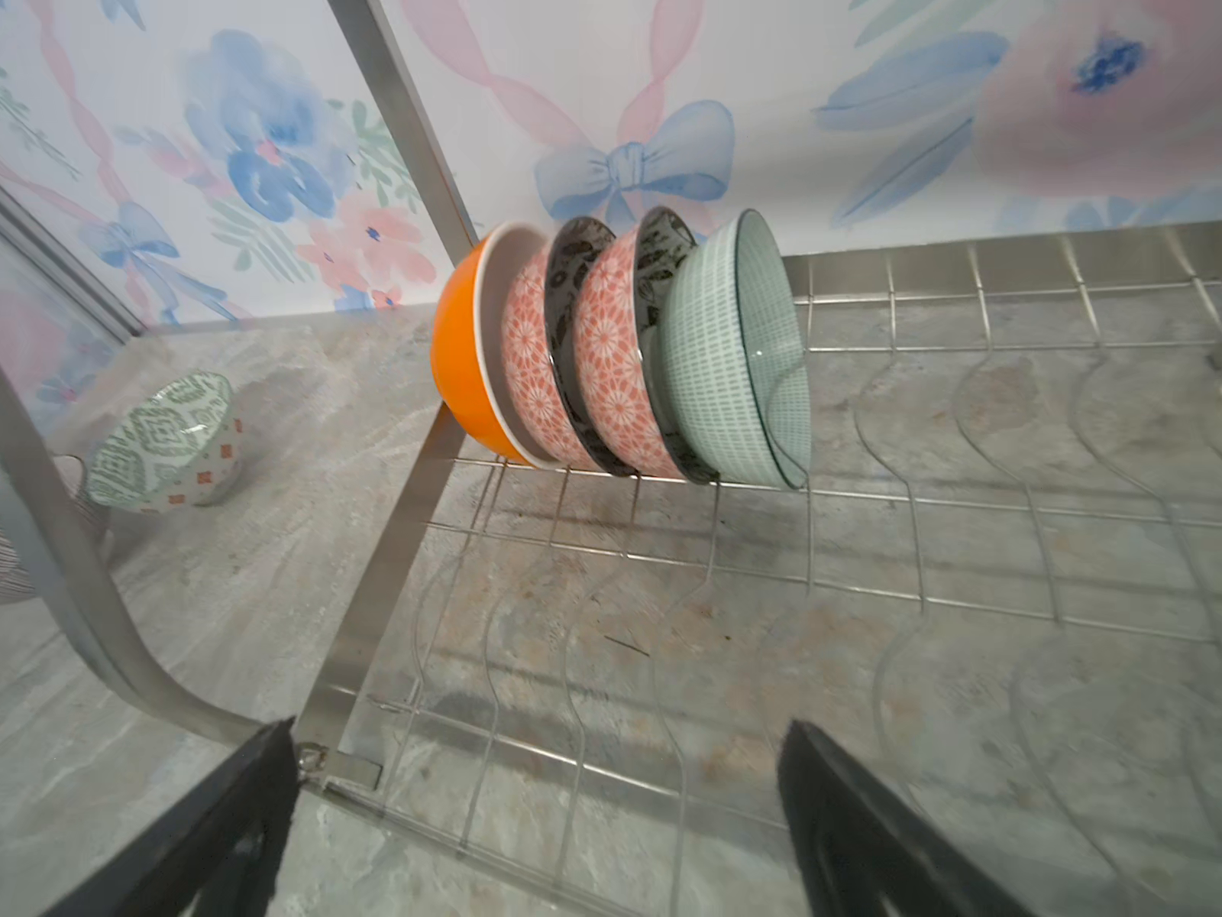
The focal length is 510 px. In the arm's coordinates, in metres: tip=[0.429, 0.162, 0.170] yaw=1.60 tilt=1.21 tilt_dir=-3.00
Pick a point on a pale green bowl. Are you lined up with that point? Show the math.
Pale green bowl: pixel (725, 374)
Spot straight below the gripper: (648, 852)
Error right in the picture ≈ 0.061 m
Error up in the picture ≈ 0.117 m
Picture right, in the arm's axes = (cos(yaw), sin(yaw)) = (cos(1.60), sin(1.60)) = (-0.029, 1.000)
Picture up, in the arm's axes = (-sin(yaw), cos(yaw)) = (-1.000, -0.029)
Move = error right × picture right + error up × picture up = 0.061 × (-0.029, 1.000) + 0.117 × (-1.000, -0.029) = (-0.119, 0.058) m
Target = tip + move = (0.429, 0.162) + (-0.119, 0.058) = (0.310, 0.220) m
Length of the move = √((-0.119)² + 0.058²) = 0.132 m
Lined up (within 0.02 m)? 0.132 ≥ 0.02, so no
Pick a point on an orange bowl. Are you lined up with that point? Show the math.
Orange bowl: pixel (463, 356)
Spot straight below the gripper: (648, 852)
Error right in the picture ≈ -0.040 m
Error up in the picture ≈ 0.156 m
Picture right, in the arm's axes = (cos(yaw), sin(yaw)) = (cos(1.60), sin(1.60)) = (-0.029, 1.000)
Picture up, in the arm's axes = (-sin(yaw), cos(yaw)) = (-1.000, -0.029)
Move = error right × picture right + error up × picture up = -0.040 × (-0.029, 1.000) + 0.156 × (-1.000, -0.029) = (-0.155, -0.045) m
Target = tip + move = (0.429, 0.162) + (-0.155, -0.045) = (0.274, 0.117) m
Length of the move = √((-0.155)² + (-0.045)²) = 0.161 m
Lined up (within 0.02 m)? 0.161 ≥ 0.02, so no
